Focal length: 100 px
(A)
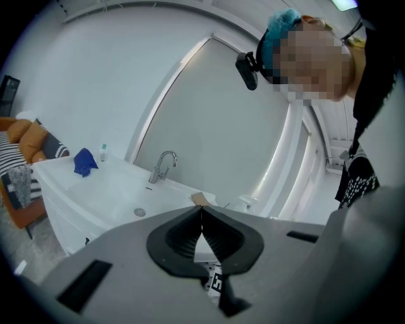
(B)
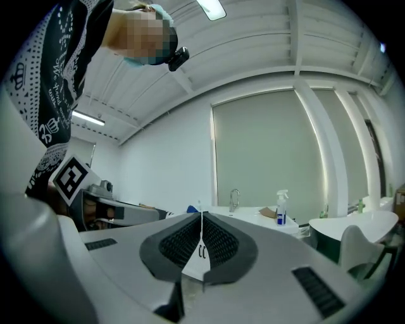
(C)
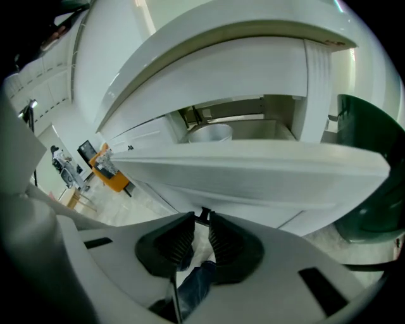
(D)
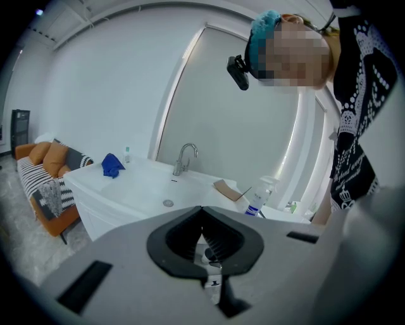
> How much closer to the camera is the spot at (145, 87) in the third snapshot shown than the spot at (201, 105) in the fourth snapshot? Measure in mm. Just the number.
664
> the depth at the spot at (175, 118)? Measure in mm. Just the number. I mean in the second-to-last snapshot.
241
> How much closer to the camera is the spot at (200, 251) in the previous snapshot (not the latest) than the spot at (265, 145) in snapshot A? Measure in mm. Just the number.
664
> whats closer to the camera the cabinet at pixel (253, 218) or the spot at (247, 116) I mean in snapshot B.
cabinet at pixel (253, 218)
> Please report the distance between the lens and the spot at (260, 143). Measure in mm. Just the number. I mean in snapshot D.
975
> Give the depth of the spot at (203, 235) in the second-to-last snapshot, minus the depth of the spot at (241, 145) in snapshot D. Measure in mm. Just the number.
-433
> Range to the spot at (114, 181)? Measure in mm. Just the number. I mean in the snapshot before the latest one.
789
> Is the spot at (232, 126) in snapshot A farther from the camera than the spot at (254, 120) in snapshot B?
no
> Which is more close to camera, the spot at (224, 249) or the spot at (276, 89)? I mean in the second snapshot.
spot at (224, 249)
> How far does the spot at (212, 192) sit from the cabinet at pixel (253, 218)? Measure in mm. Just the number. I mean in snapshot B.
598
